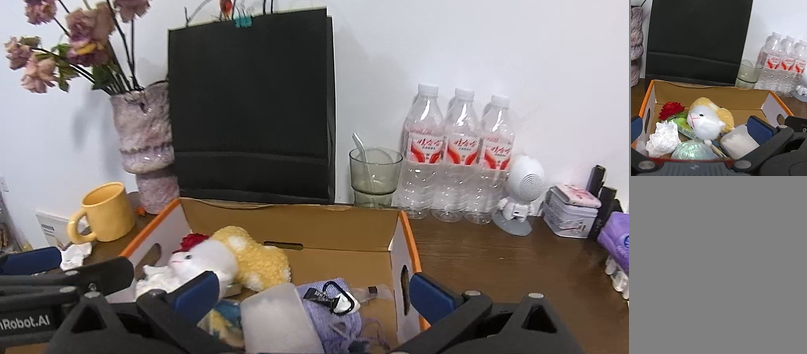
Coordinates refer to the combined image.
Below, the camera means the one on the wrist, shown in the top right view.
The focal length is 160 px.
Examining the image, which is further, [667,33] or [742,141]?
[667,33]

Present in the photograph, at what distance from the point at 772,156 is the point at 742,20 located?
0.38 meters

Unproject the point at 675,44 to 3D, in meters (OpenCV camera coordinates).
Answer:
(-0.109, -0.110, 0.397)

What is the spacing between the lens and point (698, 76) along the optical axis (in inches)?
17.63

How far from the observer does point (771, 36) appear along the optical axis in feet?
1.72

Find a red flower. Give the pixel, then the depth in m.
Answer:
(672, 108), 0.337 m

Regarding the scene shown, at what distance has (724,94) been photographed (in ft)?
1.41

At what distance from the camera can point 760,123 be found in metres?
0.13

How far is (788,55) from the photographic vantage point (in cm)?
53.7

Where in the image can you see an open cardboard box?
(709, 93)

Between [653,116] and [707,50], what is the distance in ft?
0.70

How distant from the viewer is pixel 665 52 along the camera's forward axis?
39.9 cm

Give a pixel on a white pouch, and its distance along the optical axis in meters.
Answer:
(738,141), 0.295 meters

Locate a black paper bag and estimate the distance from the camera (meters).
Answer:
(698, 32), 0.394 meters

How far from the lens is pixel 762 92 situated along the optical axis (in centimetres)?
45.8

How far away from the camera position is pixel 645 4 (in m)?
0.41

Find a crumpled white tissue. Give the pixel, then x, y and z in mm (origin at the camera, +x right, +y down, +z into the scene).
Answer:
[664, 138], at (-92, 88, 264)

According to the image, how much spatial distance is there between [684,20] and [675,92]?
0.18m

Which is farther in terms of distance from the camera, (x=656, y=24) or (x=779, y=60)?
(x=779, y=60)

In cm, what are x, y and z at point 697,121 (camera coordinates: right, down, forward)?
(-3.4, 5.5, 26.2)

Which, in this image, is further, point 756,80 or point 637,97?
point 756,80

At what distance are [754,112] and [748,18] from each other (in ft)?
0.86
